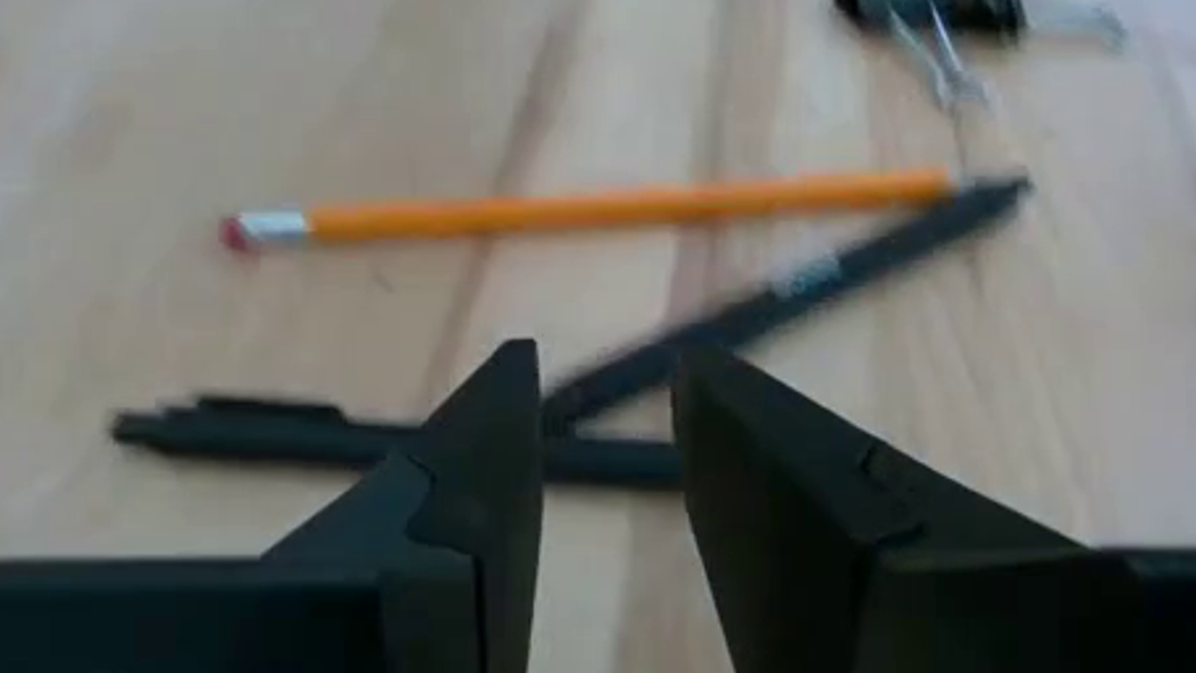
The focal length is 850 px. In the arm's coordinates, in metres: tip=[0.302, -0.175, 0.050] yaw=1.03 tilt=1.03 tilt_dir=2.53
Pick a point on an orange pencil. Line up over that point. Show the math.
Orange pencil: pixel (590, 208)
Where the gripper would land: (536, 532)
Gap right in the picture ≈ 0.014 m
Gap up in the picture ≈ 0.077 m
Picture right, in the arm's axes = (cos(yaw), sin(yaw)) = (cos(1.03), sin(1.03)) = (0.515, 0.857)
Picture up, in the arm's axes = (-sin(yaw), cos(yaw)) = (-0.857, 0.515)
Move = gap right × picture right + gap up × picture up = 0.014 × (0.515, 0.857) + 0.077 × (-0.857, 0.515) = (-0.059, 0.052) m
Target = tip + move = (0.302, -0.175) + (-0.059, 0.052) = (0.243, -0.123) m
Length of the move = √((-0.059)² + 0.052²) = 0.079 m
Lined up already (within 0.02 m)? 0.079 ≥ 0.02, so no
